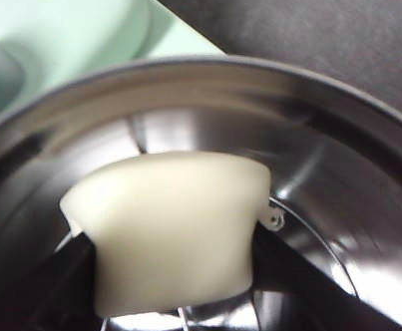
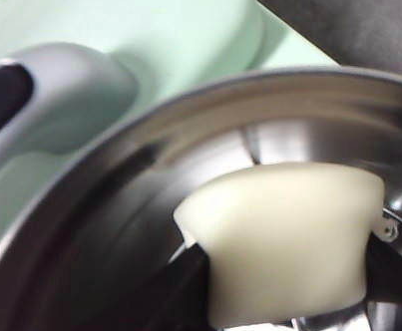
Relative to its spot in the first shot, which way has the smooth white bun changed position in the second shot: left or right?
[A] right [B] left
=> [A]
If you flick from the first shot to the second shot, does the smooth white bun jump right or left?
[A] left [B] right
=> [B]
